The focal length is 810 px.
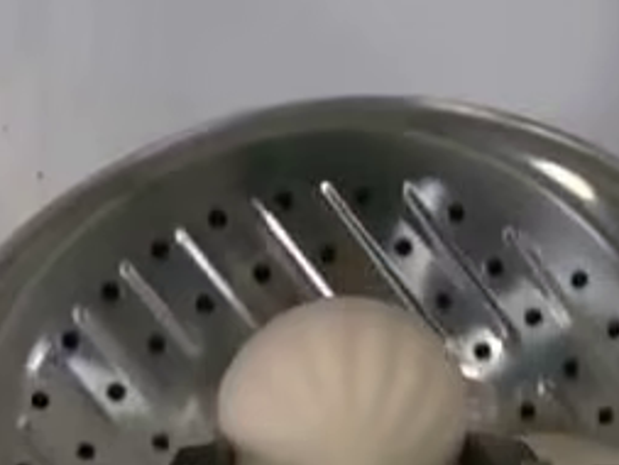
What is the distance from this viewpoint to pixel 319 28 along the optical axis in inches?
17.04

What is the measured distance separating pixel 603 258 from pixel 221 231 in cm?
14.2

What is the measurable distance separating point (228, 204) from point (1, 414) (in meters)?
0.109

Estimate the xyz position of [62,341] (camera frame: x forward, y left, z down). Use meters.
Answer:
(0.287, 0.088, 0.039)

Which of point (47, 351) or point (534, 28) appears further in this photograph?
point (534, 28)

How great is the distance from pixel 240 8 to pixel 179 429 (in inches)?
9.15

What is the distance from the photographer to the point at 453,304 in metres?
0.298

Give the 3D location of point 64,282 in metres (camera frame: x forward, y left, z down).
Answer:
(0.281, 0.085, 0.018)

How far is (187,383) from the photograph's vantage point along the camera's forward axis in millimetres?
291

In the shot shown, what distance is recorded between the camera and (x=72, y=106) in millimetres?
427

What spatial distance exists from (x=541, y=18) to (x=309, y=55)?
0.422 ft

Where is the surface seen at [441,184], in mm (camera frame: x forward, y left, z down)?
(292, -48, -17)

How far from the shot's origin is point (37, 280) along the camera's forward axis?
10.70 inches

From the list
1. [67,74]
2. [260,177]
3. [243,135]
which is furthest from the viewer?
[67,74]

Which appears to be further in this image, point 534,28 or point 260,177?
point 534,28

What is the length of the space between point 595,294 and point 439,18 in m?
0.198

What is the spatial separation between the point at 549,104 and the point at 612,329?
0.178 meters

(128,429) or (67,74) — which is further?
(67,74)

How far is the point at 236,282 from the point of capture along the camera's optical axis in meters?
0.289

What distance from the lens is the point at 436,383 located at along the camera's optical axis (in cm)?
23.0

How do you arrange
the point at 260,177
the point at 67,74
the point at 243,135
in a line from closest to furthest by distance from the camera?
the point at 243,135
the point at 260,177
the point at 67,74

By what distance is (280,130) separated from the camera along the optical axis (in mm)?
220

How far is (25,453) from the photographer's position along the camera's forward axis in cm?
29.1
